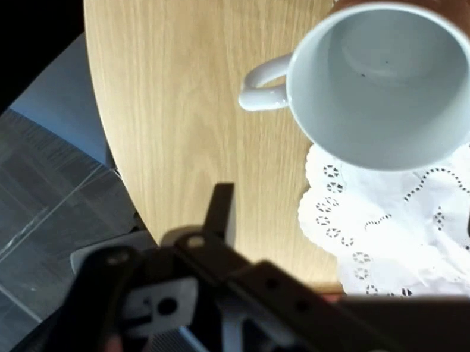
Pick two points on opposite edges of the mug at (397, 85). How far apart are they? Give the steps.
True size ≈ 8.9 cm
Endpoints: (328, 14), (457, 147)
Size in the image = √((457 − 328)² + (147 − 14)²) = 185 px
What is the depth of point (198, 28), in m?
0.32
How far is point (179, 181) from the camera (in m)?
0.43
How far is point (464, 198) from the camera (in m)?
0.32
